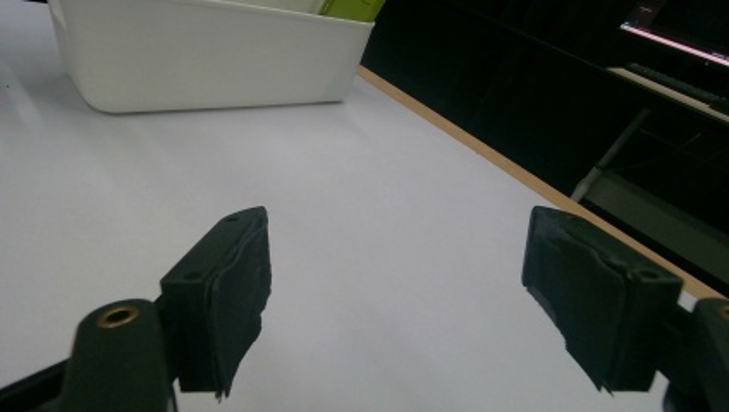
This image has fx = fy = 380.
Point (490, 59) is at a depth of 1.4 m.
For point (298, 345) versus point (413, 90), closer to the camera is point (298, 345).
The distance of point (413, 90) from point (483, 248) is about 1.5 m.
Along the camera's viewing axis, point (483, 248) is 0.3 m out.
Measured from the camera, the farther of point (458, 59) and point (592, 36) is point (592, 36).
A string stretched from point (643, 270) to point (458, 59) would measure 1.6 m.
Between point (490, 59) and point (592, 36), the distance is 0.7 m.
